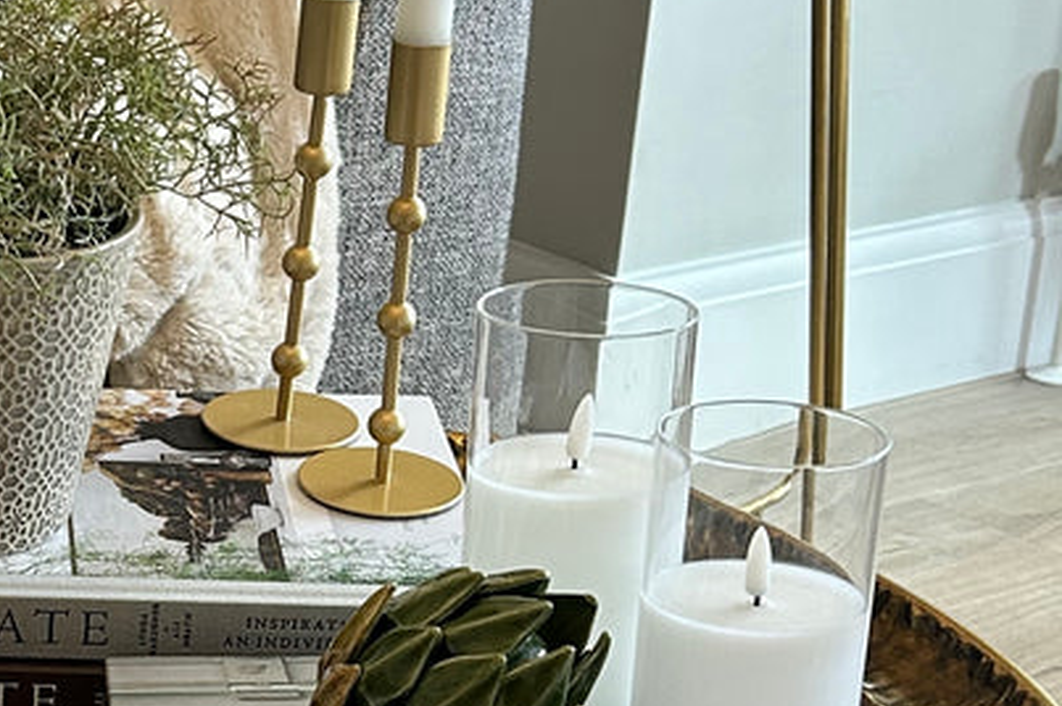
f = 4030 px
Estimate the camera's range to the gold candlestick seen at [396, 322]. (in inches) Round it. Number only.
66
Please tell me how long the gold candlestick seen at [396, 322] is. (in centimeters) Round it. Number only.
20
